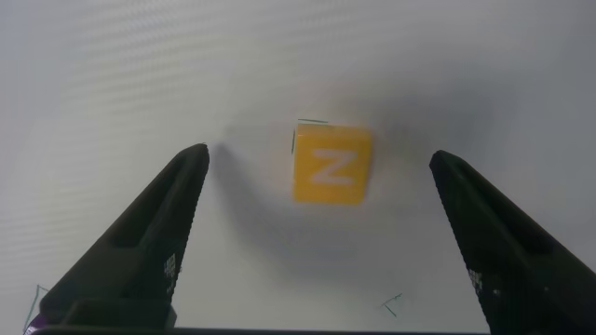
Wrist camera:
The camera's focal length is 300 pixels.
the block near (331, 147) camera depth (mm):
116
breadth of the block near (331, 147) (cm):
2.9
